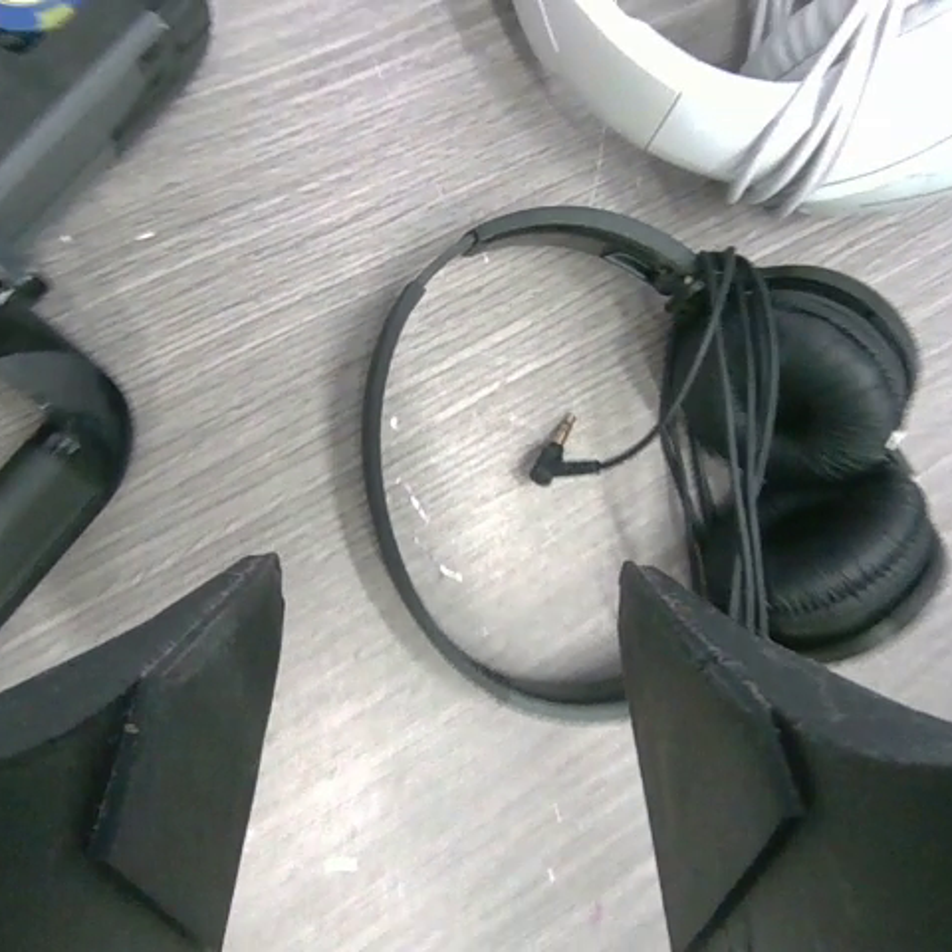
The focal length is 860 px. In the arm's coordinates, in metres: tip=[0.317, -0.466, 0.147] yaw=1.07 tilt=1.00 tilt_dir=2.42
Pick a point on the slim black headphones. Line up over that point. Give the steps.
Slim black headphones: pixel (792, 356)
Going straight down, the gripper lands at: (331, 573)
Error right in the picture ~ 0.120 m
Error up in the picture ~ 0.061 m
Picture right, in the arm's axes = (cos(yaw), sin(yaw)) = (cos(1.07), sin(1.07)) = (0.480, 0.877)
Picture up, in the arm's axes = (-sin(yaw), cos(yaw)) = (-0.877, 0.480)
Move = error right * picture right + error up * picture up = 0.120 * (0.480, 0.877) + 0.061 * (-0.877, 0.480) = (0.004, 0.135) m
New position = tip + move = (0.317, -0.466) + (0.004, 0.135) = (0.321, -0.331) m
Length of the move = sqrt(0.004**2 + 0.135**2) = 0.135 m
Already lined up (within 0.02 m)? 0.135 >= 0.02, so no
